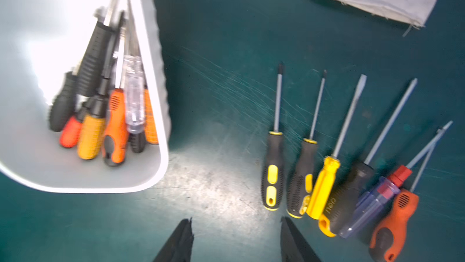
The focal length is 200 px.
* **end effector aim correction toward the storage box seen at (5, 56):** Left: 0.264 m, up: 0.055 m.
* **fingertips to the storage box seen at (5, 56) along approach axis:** 0.171 m.
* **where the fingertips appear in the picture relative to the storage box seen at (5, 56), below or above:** Below.
